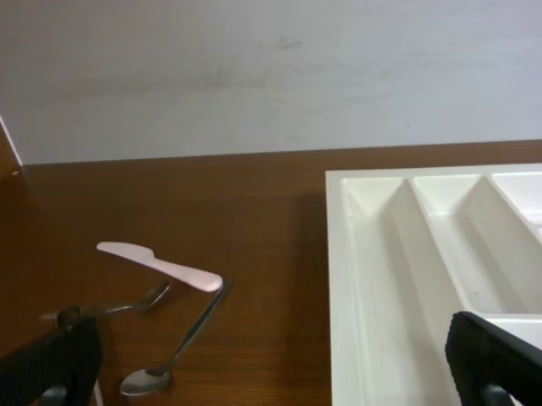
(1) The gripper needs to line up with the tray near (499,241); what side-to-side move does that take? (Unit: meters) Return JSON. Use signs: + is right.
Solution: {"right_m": 0.215}
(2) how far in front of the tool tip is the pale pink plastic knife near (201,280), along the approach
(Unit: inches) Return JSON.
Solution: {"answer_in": 8.7}
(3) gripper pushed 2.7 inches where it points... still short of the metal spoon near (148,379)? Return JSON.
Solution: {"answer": true}
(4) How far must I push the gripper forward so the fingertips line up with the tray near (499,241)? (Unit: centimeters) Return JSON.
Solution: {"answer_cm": 22.8}
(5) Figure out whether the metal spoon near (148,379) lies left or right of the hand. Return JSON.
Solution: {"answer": "left"}
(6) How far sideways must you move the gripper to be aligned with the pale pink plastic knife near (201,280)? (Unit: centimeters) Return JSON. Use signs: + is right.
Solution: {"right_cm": -7.4}
